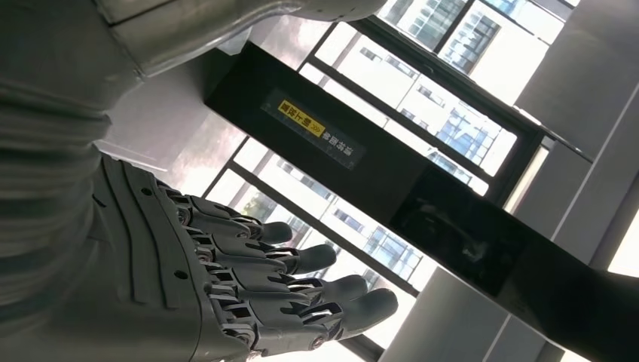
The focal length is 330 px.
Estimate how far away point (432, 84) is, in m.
2.62
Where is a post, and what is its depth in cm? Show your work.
Pixel: (362, 161)
Opposite edges: (412, 245), (454, 177)
Size in the image = √((454 - 412)² + (245 - 177)²) = 80 px
True size ≈ 13.9 cm
Depth = focal length × true size / size in the image = 330 × 13.9 / 80 = 57.3 cm
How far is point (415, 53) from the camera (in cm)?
261.2
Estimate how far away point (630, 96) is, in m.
2.38
